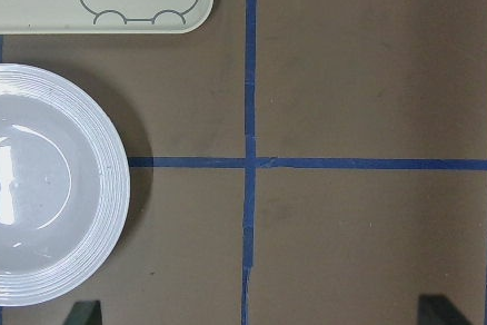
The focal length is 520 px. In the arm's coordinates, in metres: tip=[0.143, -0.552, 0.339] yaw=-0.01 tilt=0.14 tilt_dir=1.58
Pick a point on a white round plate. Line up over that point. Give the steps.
White round plate: at (9, 171)
Where the gripper would land: (233, 191)
Error right in the image: about -0.216 m
Error up in the image: about 0.023 m
Image right, in the arm's axes = (cos(yaw), sin(yaw)) = (cos(-0.01), sin(-0.01)) = (1.000, -0.010)
Image up, in the arm's axes = (-sin(yaw), cos(yaw)) = (0.010, 1.000)
Move = error right * image right + error up * image up = -0.216 * (1.000, -0.010) + 0.023 * (0.010, 1.000) = (-0.216, 0.025) m
New position = tip + move = (0.143, -0.552) + (-0.216, 0.025) = (-0.073, -0.527) m
Length of the move = sqrt((-0.216)^2 + 0.025^2) = 0.217 m
Lined up before the move (within 0.02 m)? 0.217 >= 0.02, so no
